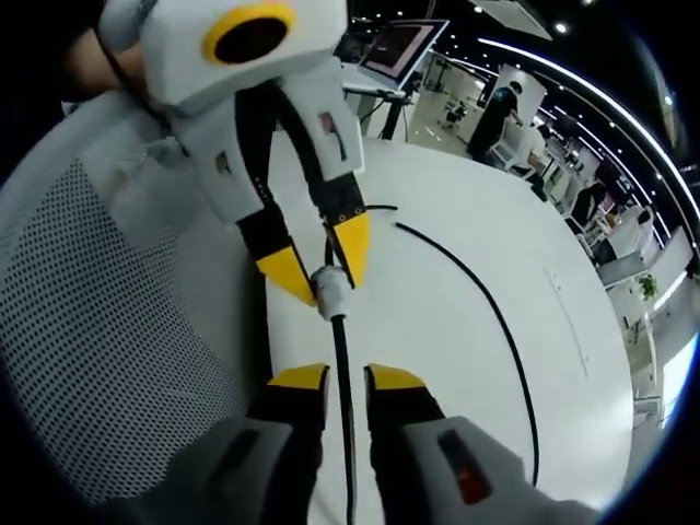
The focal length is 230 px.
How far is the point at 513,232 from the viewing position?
1.466 ft

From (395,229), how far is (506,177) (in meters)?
0.711

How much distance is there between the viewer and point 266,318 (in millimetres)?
226

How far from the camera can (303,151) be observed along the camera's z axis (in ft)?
0.345

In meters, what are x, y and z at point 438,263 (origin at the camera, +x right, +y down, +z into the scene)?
(0.128, -0.005, 0.320)

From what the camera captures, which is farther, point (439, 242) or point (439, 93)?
point (439, 93)

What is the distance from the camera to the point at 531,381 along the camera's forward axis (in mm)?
231

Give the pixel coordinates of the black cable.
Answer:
[340, 350]

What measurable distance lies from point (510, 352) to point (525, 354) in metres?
0.039

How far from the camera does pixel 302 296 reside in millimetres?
128

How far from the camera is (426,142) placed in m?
2.533

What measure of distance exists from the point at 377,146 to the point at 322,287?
1.664ft

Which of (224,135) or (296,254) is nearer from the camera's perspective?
(224,135)

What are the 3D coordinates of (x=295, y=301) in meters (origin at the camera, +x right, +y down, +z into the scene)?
(-0.058, 0.037, 0.239)

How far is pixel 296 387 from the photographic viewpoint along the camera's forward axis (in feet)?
0.268

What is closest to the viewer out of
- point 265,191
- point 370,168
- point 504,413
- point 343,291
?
point 265,191

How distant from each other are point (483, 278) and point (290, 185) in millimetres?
347

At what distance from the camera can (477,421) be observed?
19.1cm
